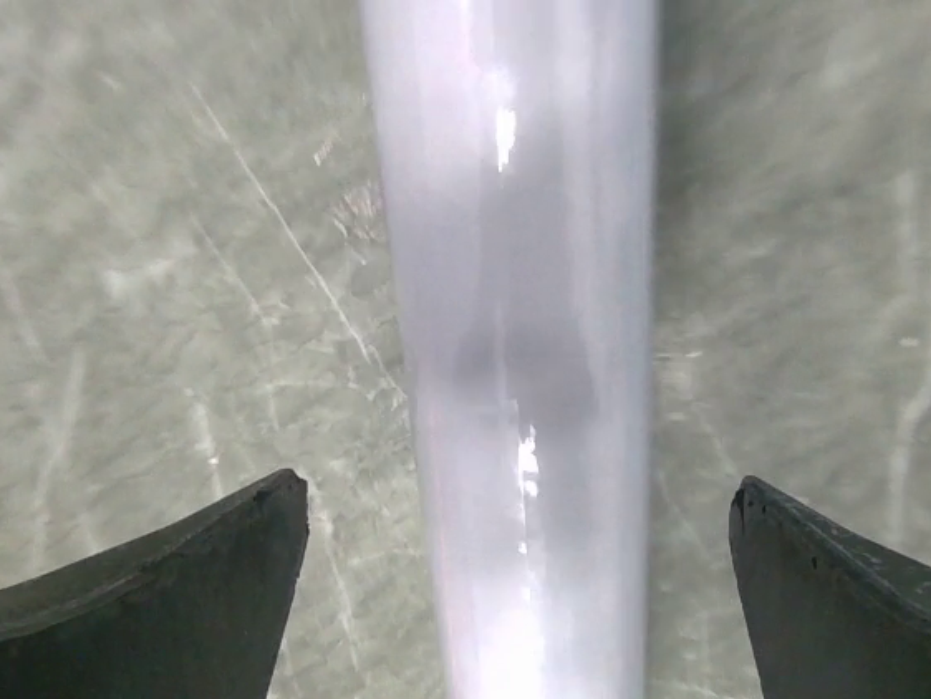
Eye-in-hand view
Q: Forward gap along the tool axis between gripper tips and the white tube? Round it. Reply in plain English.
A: The gripper's remaining advance to be level with the white tube is 6 cm.
